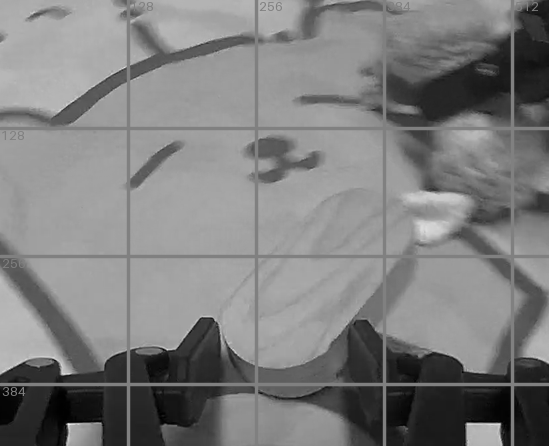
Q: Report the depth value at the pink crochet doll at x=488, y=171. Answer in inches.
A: About 7.6 inches from the camera.
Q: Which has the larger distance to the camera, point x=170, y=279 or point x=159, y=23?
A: Point x=159, y=23.
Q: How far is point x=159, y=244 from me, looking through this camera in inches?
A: I'd say 8.2 inches.
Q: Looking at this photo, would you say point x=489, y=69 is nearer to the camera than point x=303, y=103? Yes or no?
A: yes
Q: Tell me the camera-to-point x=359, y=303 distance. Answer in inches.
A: 6.0 inches or so.
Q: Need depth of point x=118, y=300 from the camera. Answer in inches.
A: About 7.6 inches from the camera.
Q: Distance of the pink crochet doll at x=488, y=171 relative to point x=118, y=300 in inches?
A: I get 6.3 inches.
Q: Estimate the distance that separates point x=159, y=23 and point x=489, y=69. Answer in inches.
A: 8.0 inches
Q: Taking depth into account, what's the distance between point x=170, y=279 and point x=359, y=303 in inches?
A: approx 3.3 inches
